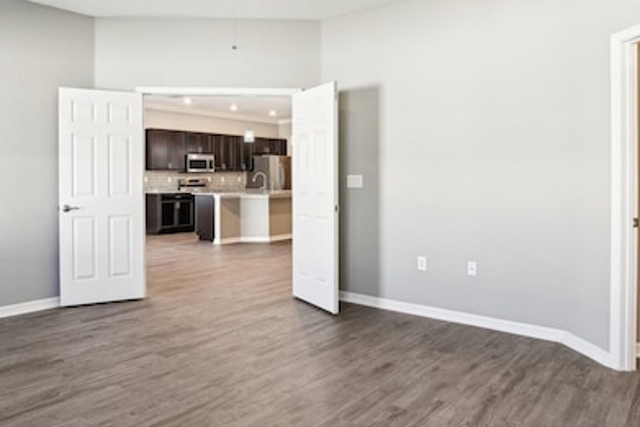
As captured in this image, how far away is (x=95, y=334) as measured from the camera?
3.66 meters

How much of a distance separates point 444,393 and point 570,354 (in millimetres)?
1217

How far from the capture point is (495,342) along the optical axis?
3.66 m

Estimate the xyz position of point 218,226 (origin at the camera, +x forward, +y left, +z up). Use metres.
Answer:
(8.57, 1.89, -0.23)

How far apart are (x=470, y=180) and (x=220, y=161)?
7.75 metres

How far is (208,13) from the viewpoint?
4.44 metres

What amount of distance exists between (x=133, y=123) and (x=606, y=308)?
167 inches

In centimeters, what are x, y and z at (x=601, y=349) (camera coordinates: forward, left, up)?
(332, -184, -88)

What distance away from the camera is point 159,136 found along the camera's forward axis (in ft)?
31.4

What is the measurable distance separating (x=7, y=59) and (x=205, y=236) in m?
5.25

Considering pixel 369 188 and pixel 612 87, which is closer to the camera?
pixel 612 87

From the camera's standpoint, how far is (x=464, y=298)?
13.5 ft

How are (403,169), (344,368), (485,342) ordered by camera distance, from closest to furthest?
(344,368)
(485,342)
(403,169)

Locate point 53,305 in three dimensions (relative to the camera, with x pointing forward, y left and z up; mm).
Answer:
(4355, 2552, -868)

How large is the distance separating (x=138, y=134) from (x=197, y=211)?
4450 mm

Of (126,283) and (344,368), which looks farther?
(126,283)

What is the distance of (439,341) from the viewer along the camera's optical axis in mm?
3674

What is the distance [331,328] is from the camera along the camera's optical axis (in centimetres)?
393

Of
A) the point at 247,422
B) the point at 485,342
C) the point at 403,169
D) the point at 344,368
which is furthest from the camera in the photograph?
the point at 403,169

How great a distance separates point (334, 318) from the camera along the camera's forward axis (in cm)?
420

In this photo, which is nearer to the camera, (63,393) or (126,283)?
(63,393)

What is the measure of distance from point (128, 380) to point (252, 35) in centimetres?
337

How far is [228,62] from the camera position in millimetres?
4619
